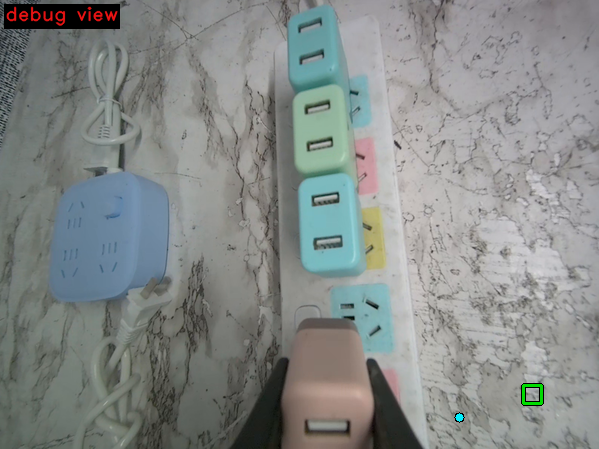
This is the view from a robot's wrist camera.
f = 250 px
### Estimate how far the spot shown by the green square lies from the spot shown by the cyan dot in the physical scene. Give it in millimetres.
40

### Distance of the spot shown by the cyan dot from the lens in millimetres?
134

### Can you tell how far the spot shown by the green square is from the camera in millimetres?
124

